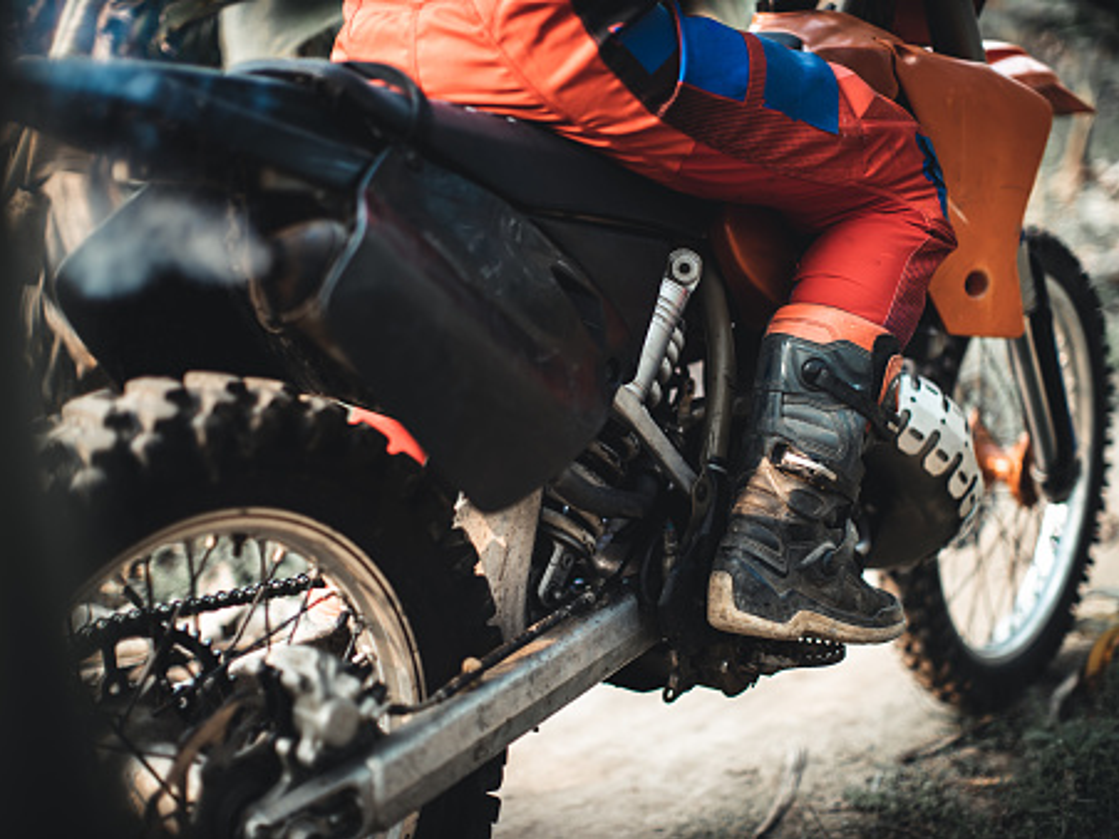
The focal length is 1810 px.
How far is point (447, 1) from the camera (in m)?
1.872
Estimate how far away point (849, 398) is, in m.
2.036
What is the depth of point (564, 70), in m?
1.847
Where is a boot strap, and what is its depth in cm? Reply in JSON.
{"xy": [854, 400], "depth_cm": 204.1}
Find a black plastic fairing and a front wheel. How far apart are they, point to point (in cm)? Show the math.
Black plastic fairing: pixel (475, 331), depth ≈ 175.3 cm
Front wheel: pixel (1013, 524), depth ≈ 313.9 cm
Difference across the image ≈ 88.1 cm
Depth difference = 313.9 − 175.3 = 138.6 cm
Distance = √(difference across the image² + depth difference²) = √(88.1² + 138.6²) = 164.2 cm
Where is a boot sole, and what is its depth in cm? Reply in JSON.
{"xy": [792, 626], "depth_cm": 201.0}
